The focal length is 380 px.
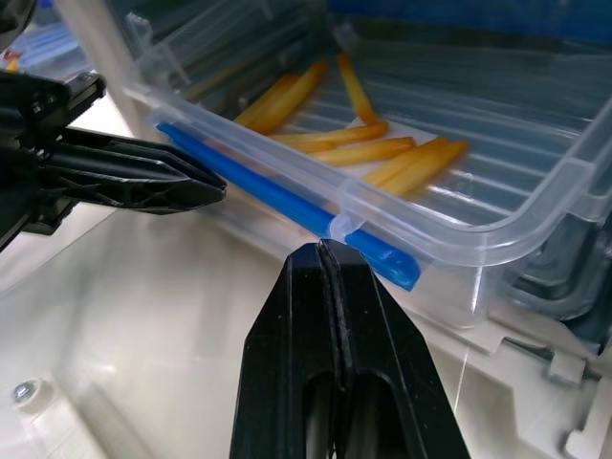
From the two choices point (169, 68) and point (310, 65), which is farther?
point (310, 65)

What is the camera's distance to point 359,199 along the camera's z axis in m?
0.13

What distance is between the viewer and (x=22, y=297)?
0.848 ft

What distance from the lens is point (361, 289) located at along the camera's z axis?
2.80 inches

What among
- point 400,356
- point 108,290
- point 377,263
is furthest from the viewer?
point 108,290

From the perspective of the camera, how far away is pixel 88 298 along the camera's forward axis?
24.6 cm

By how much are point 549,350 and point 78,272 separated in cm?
28.1

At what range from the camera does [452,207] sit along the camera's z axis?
0.19 meters

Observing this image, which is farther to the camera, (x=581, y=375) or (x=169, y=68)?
(x=169, y=68)

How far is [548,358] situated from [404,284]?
0.07 m

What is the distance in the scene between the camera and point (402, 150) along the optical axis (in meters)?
0.21

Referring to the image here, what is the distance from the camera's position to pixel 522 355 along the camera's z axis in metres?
0.15

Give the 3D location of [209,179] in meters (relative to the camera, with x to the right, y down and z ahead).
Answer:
(-0.041, -0.022, 0.171)

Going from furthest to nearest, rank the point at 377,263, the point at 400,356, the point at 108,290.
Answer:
the point at 108,290 → the point at 377,263 → the point at 400,356

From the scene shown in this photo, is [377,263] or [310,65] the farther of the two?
[310,65]

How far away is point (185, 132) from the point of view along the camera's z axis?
193 millimetres

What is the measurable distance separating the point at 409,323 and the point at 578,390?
118mm

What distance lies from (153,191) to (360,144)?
0.392 ft

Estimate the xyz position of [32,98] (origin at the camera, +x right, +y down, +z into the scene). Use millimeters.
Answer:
(-108, -52, 149)

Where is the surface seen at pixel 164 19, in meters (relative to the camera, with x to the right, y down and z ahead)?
(-0.075, -0.115, 0.207)

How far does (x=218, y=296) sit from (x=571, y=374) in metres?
0.17

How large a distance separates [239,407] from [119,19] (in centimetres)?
20.5

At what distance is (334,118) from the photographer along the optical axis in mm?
253
